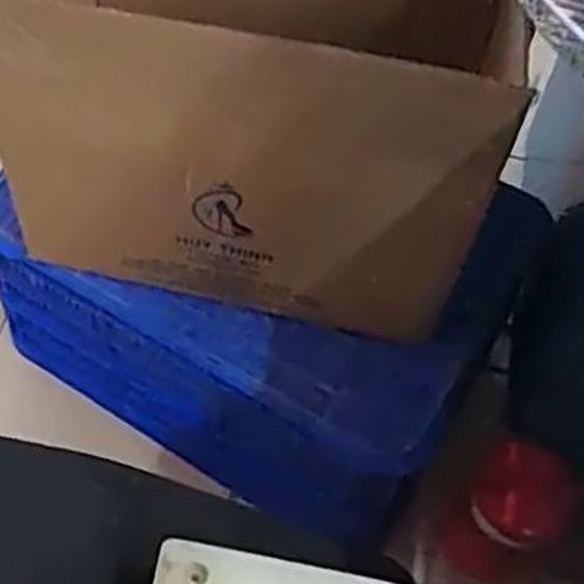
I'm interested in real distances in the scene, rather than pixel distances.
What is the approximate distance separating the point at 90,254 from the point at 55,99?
22.3 cm

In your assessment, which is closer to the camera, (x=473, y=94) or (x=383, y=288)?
(x=473, y=94)

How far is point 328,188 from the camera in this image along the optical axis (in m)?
0.776

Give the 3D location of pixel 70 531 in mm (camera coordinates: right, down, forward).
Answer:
(-125, 135, 493)

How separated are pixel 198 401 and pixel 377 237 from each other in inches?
12.35

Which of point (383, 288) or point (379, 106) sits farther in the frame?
point (383, 288)

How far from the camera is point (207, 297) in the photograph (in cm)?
94.2

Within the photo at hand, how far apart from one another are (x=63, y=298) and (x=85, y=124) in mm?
298

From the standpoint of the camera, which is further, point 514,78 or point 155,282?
point 155,282

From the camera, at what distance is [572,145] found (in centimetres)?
139.5

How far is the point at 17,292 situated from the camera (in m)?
1.062

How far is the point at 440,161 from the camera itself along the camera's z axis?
0.734 m

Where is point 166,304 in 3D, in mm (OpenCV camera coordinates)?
(-137, 13, 953)

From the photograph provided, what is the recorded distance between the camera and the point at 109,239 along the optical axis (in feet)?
2.938

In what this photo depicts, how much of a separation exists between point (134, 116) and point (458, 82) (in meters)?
0.261

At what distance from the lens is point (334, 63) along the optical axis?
645mm

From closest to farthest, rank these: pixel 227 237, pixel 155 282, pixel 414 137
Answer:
pixel 414 137
pixel 227 237
pixel 155 282

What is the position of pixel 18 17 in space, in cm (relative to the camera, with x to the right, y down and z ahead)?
(-21.3, -21.6, 66.8)

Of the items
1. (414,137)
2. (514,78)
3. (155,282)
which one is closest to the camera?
(514,78)

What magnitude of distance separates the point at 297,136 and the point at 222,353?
0.304 m

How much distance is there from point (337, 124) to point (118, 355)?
463mm

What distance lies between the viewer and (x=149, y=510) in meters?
0.511

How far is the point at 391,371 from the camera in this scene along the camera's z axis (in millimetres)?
922
